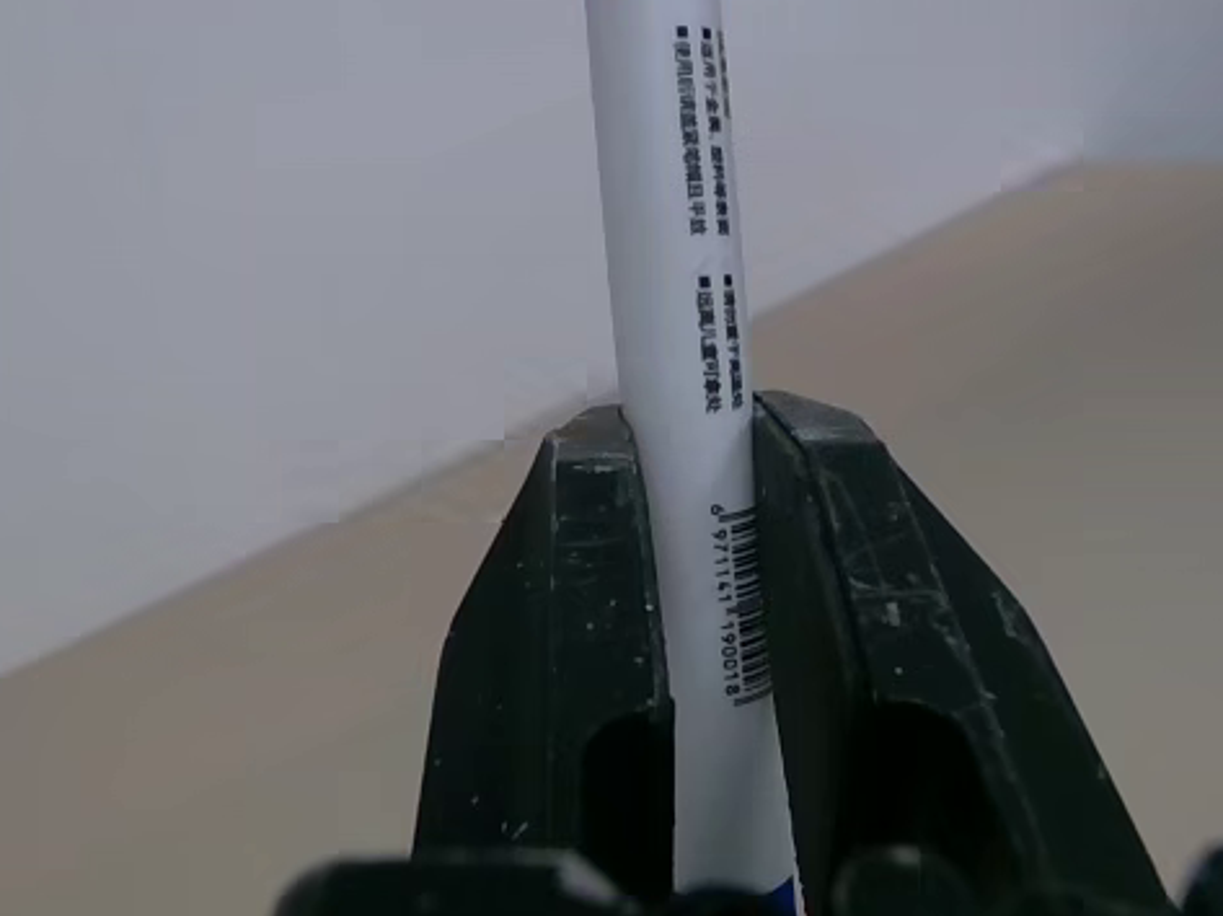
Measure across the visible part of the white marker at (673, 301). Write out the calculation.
Physical size ≈ 1.1 cm
Endpoints: (613, 307), (742, 296)
Size in the image = √((742 - 613)² + (307 - 296)²) = 129 px
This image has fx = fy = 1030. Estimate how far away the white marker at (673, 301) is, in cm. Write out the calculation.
Distance = focal length · physical size / size in the image = 1030 · 1.1 / 129 = 8.8 cm
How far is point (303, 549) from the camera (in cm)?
51.9
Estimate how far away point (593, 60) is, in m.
0.091
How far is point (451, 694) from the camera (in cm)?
6.4
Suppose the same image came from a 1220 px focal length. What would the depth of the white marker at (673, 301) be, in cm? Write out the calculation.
Distance = focal length · physical size / size in the image = 1220 · 1.1 / 129 = 10.4 cm
